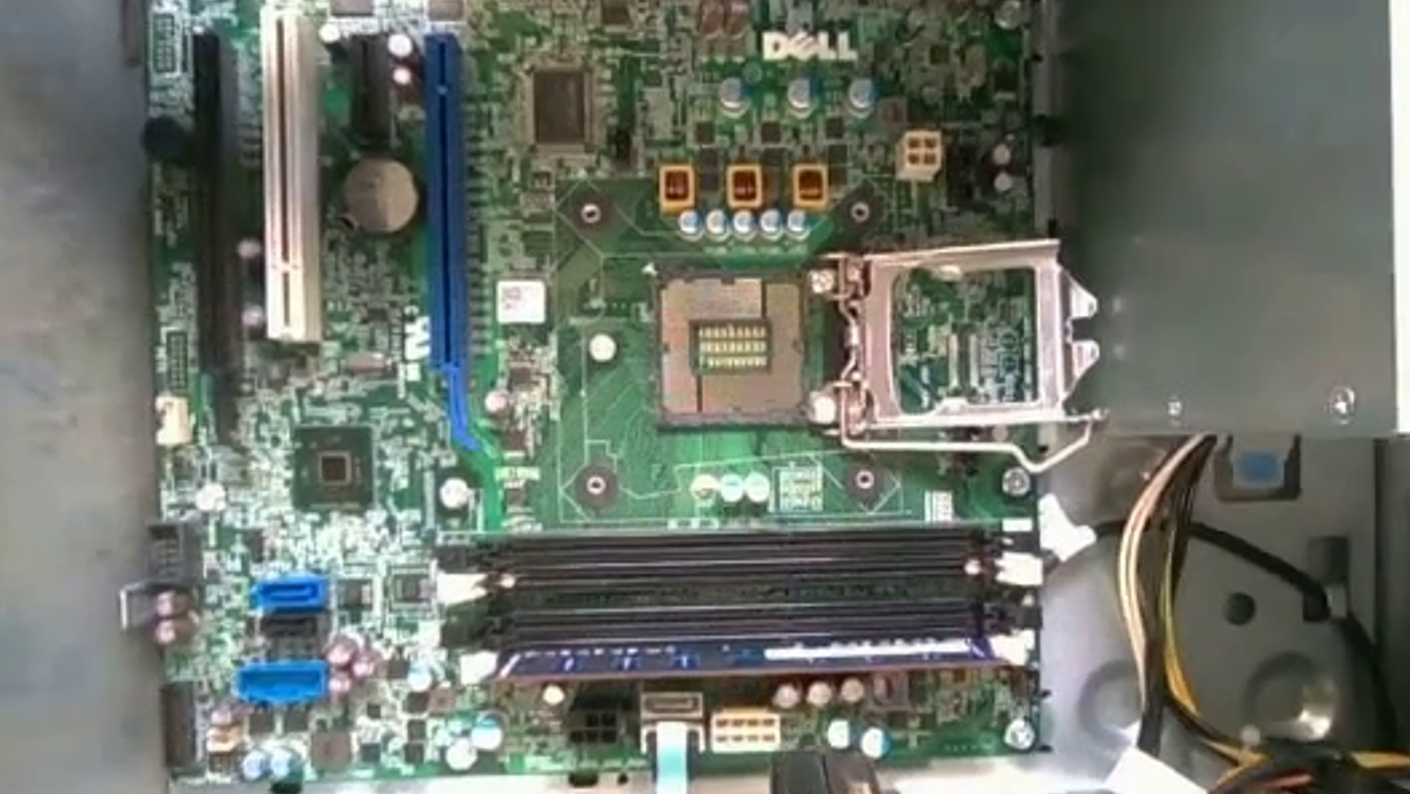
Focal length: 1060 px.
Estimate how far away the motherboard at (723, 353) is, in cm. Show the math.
Real size ≈ 24.3 cm
Edges: (157, 335), (1057, 364)
Apparent size = √((1057 − 157)² + (364 − 335)²) = 900 px
Distance = focal length × real size / apparent size = 1060 × 24.3 / 900 = 28.6 cm
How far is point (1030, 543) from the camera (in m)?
0.29
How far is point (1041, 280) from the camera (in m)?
0.28
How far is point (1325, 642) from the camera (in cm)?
31.8
